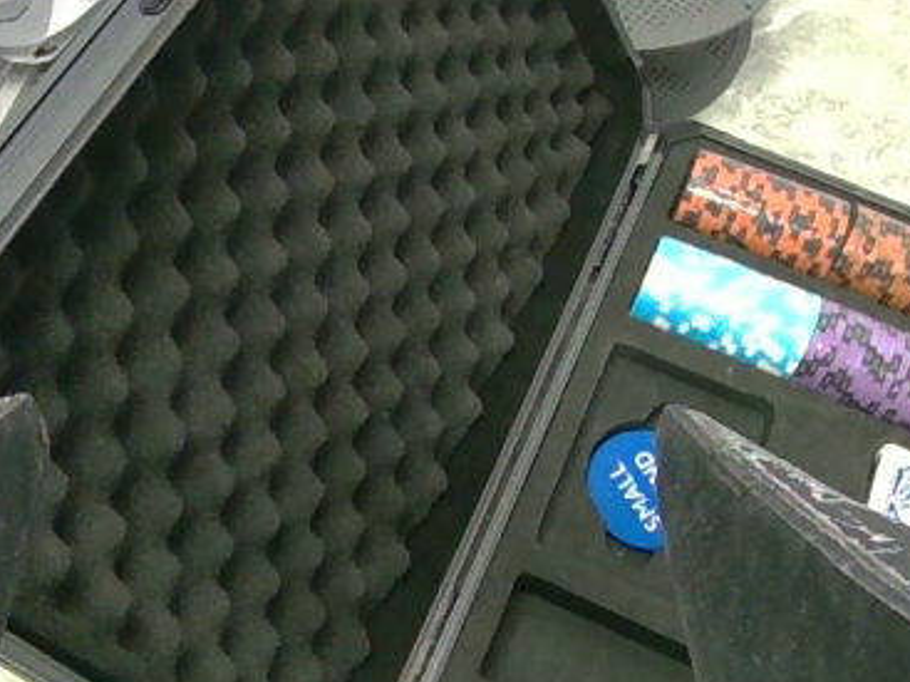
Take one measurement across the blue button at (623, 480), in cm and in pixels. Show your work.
Real size: about 4.5 cm
Edge pixels: (620, 433), (628, 546)
Size in the image = sqrt((628 - 620)^2 + (546 - 433)^2) = 113 px
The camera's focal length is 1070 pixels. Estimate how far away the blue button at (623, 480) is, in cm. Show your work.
Depth = focal length * real size / size in the image = 1070 * 4.5 / 113 = 42.6 cm
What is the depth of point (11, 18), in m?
0.557
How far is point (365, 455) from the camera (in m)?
0.373
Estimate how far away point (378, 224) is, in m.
0.377
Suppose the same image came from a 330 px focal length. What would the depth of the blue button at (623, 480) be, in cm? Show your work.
Depth = focal length * real size / size in the image = 330 * 4.5 / 113 = 13.1 cm
